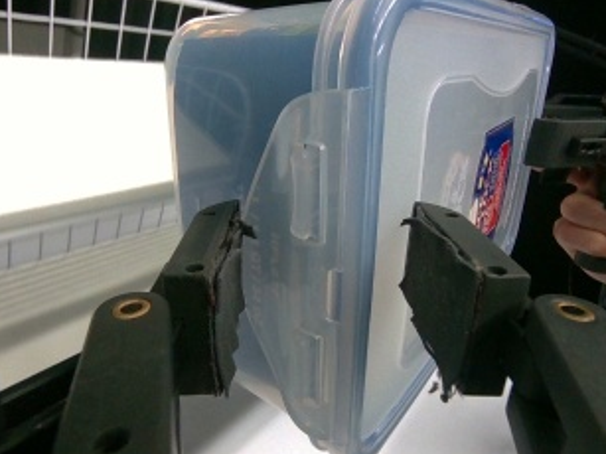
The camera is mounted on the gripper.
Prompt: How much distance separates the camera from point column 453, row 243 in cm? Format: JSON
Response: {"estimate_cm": 8.7}

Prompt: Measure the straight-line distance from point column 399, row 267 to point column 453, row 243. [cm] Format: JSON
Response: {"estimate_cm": 3.8}

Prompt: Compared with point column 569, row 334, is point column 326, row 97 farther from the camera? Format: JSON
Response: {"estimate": true}

